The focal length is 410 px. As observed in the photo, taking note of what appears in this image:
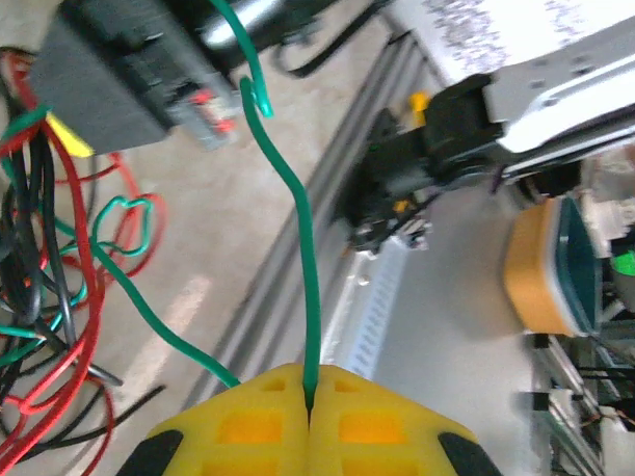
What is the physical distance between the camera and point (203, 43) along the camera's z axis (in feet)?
0.486

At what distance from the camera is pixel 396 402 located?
2.90 inches

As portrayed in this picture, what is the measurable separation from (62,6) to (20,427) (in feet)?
0.601

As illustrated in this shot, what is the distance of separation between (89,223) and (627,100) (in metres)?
0.379

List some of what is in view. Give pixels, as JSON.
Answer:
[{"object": "green cable", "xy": [305, 257]}]

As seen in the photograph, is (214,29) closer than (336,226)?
Yes

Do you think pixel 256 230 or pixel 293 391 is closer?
pixel 293 391

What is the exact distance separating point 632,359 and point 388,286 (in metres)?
3.661

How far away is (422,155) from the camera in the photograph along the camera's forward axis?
15.33 inches

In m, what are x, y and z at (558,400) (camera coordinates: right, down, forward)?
(0.404, 0.272, 0.688)

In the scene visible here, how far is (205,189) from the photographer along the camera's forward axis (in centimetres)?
29.5

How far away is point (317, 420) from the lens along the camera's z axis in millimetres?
67

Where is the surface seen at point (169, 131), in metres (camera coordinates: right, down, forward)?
(-0.063, -0.046, 0.173)

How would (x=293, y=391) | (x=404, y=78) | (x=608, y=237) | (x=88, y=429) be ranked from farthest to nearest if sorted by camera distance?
(x=608, y=237) → (x=404, y=78) → (x=88, y=429) → (x=293, y=391)

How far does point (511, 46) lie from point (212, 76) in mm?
615

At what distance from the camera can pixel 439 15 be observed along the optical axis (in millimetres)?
615

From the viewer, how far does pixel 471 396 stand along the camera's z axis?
51.5 cm

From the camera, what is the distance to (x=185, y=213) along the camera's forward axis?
27.9 cm
